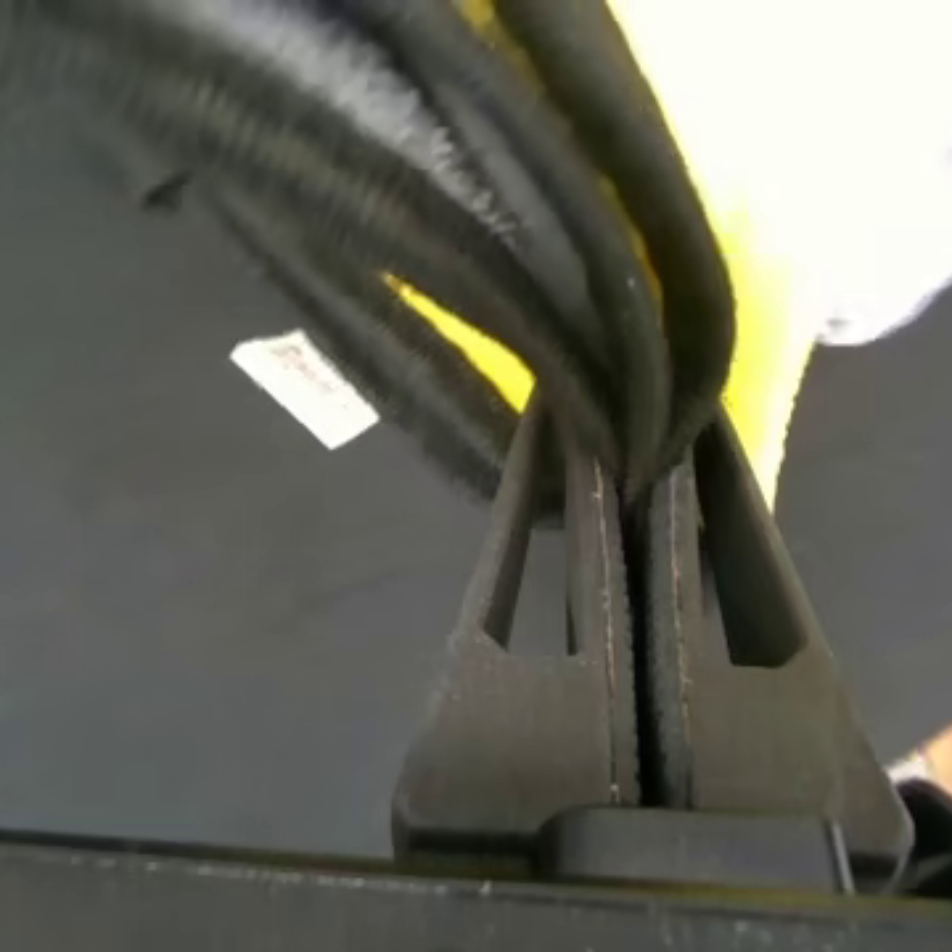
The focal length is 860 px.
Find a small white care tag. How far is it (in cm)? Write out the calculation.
Location: (281, 360)
Edge pixels: (260, 338), (357, 435)
Size in the image = √((357 - 260)² + (435 - 338)²) = 137 px
Actual size ≈ 3.8 cm
Depth = focal length × actual size / size in the image = 860 × 3.8 / 137 = 23.9 cm
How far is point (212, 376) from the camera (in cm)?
23.7
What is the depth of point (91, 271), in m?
0.225
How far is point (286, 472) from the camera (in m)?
0.246
